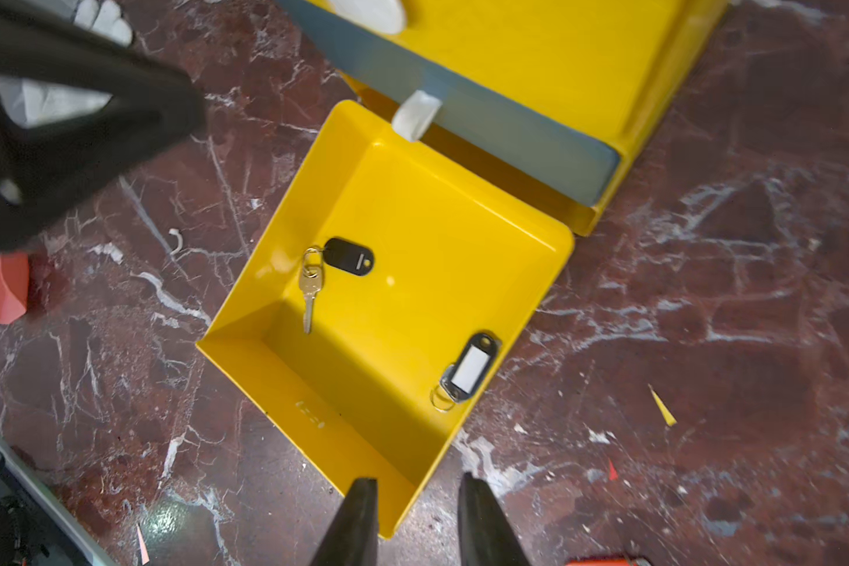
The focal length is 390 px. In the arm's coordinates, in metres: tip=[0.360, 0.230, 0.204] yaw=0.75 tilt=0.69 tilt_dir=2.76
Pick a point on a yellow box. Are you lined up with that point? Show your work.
Yellow box: at (469, 251)
Where the gripper would land if it went straight down: (506, 389)
Gap right in the picture ≈ -0.024 m
Gap up in the picture ≈ 0.093 m
Picture right, in the arm's axes = (cos(yaw), sin(yaw)) = (cos(0.75), sin(0.75)) = (0.732, 0.682)
Picture up, in the arm's axes = (-sin(yaw), cos(yaw)) = (-0.682, 0.732)
Move = gap right · picture right + gap up · picture up = -0.024 · (0.732, 0.682) + 0.093 · (-0.682, 0.732) = (-0.081, 0.052) m
New position = tip + move = (0.360, 0.230) + (-0.081, 0.052) = (0.279, 0.282) m
Distance to move = √((-0.081)² + 0.052²) = 0.096 m
Lined up (within 0.02 m)? 0.096 ≥ 0.02, so no
